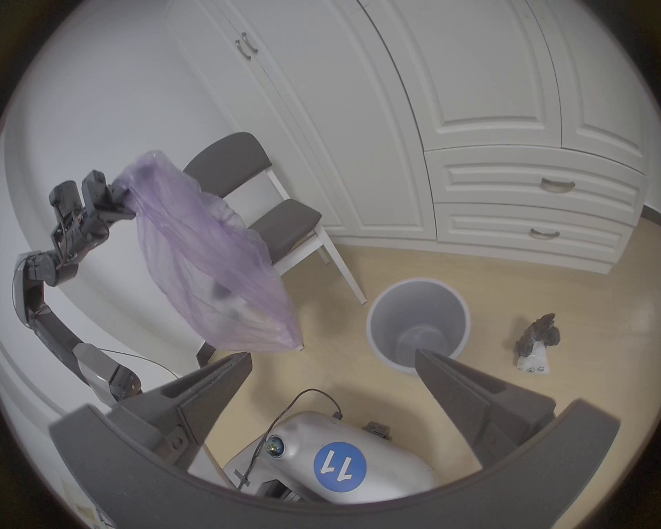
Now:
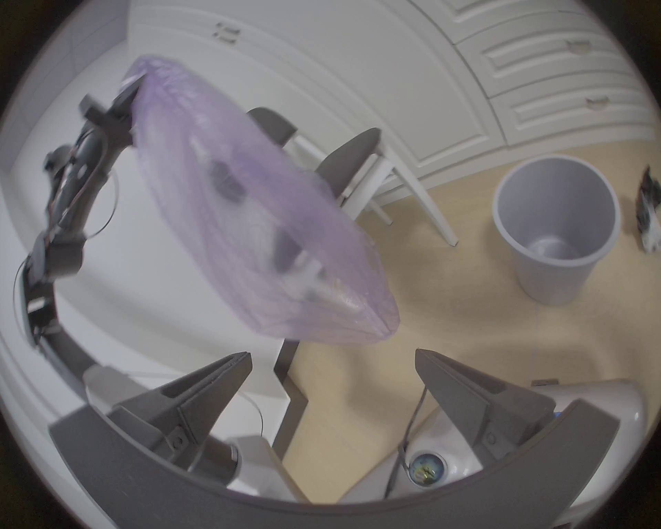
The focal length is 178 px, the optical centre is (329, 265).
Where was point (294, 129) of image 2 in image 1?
[270, 164]
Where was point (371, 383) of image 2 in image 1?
[271, 387]
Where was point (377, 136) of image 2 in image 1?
[317, 220]
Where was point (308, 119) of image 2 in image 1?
[288, 156]
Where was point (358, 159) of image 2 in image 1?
[294, 237]
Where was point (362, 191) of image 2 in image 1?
[294, 255]
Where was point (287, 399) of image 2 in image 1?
hidden
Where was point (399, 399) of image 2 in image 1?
[288, 404]
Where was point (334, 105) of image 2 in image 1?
[311, 156]
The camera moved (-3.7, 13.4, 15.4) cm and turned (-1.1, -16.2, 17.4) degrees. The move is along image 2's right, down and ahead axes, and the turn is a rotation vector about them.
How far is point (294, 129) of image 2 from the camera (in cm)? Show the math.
Match in image 1: (270, 164)
Lens distortion: too large to triangulate
Depth by eye ≈ 55.5 cm
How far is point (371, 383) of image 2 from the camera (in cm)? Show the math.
Match in image 1: (271, 387)
Lens distortion: too large to triangulate
Depth by eye ≈ 52.6 cm
